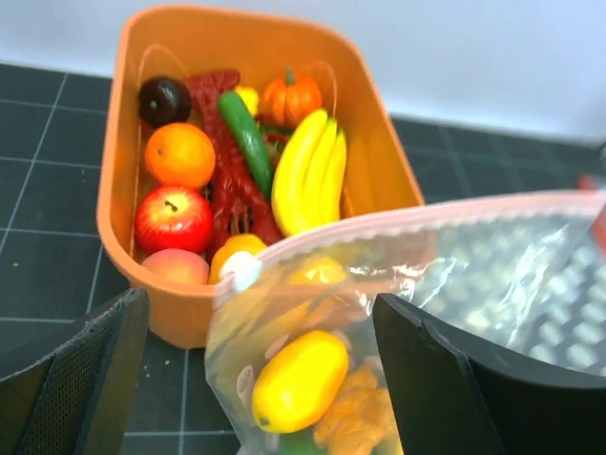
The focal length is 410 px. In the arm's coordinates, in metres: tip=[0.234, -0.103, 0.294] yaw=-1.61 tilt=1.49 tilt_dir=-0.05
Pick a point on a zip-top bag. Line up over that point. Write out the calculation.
Zip-top bag: at (480, 263)
Going straight down, the gripper lands at: (210, 449)
Gap right in the image ≈ 0.147 m
Gap up in the image ≈ 0.071 m
Image right, in the arm's axes = (cos(yaw), sin(yaw)) = (cos(-1.61), sin(-1.61)) = (-0.039, -0.999)
Image up, in the arm's axes = (-sin(yaw), cos(yaw)) = (0.999, -0.039)
Move = gap right * image right + gap up * image up = 0.147 * (-0.039, -0.999) + 0.071 * (0.999, -0.039) = (0.065, -0.150) m
Goal = tip + move = (0.234, -0.103) + (0.065, -0.150) = (0.299, -0.253) m
Distance to move = sqrt(0.065^2 + (-0.150)^2) = 0.163 m
Lined up to begin with (within 0.02 m)? 0.163 >= 0.02, so no
